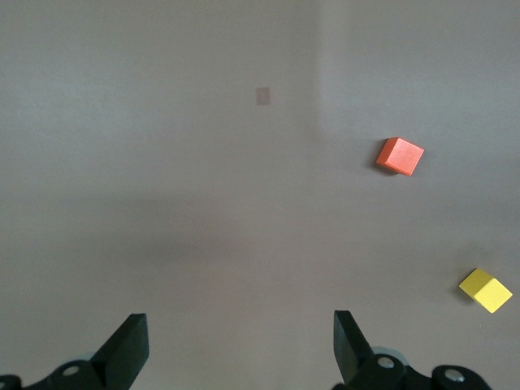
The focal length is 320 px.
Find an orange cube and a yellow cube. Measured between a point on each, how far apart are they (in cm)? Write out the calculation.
Orange cube: pixel (400, 156), depth: about 52.1 cm
Yellow cube: pixel (481, 286), depth: about 55.9 cm
Gap in the image plane: about 28.0 cm
Depth gap = 55.9 - 52.1 = 3.8 cm
Straight-line distance = sqrt(gap in the image plane^2 + depth gap^2) = sqrt(28.0^2 + 3.8^2) = 28.3 cm
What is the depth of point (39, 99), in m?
0.564
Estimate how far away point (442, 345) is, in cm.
62.2
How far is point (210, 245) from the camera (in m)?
0.600
